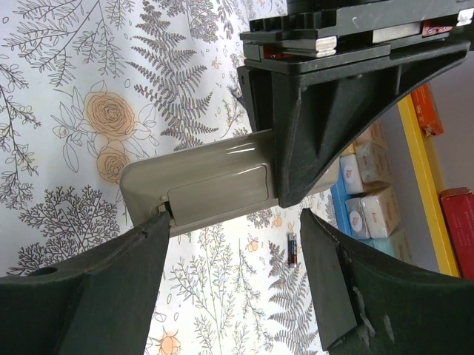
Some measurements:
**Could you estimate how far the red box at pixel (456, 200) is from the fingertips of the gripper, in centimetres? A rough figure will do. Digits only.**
43

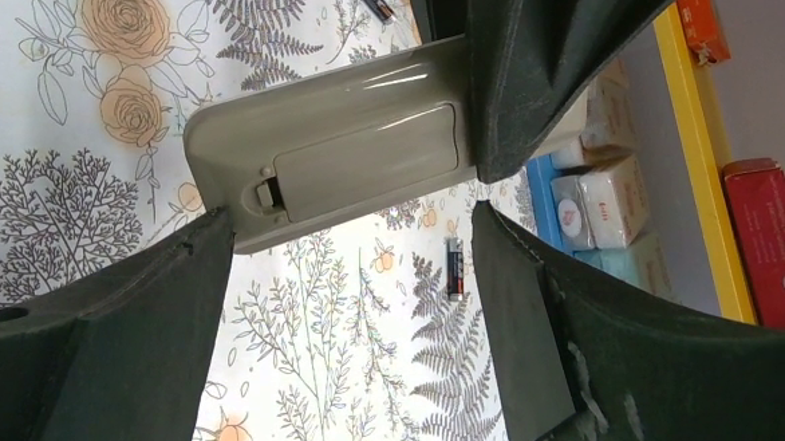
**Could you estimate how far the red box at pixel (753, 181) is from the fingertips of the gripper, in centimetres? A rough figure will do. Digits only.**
43

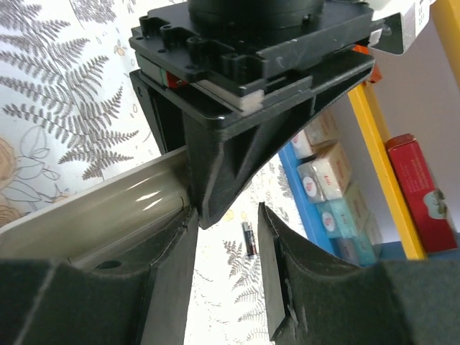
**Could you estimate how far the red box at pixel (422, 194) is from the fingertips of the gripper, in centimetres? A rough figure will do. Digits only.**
40

